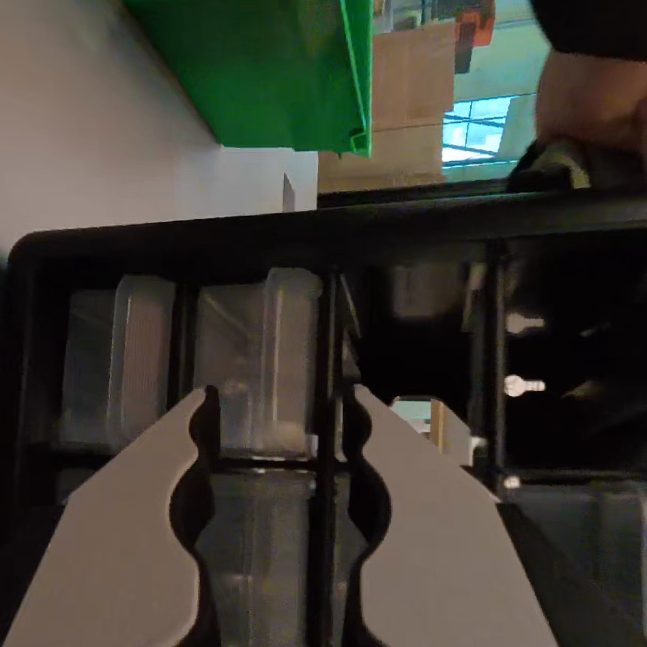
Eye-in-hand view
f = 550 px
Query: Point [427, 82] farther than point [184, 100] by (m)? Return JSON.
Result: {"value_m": 3.081}
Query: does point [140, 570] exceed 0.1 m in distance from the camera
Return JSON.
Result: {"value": false}
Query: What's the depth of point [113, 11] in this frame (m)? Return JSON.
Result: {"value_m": 0.281}
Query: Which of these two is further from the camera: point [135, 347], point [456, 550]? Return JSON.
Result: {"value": "point [135, 347]"}
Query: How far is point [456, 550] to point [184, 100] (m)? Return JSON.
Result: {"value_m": 0.335}
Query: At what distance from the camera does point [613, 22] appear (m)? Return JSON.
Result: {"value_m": 0.156}
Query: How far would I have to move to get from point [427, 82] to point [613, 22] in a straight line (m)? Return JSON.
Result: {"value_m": 3.512}
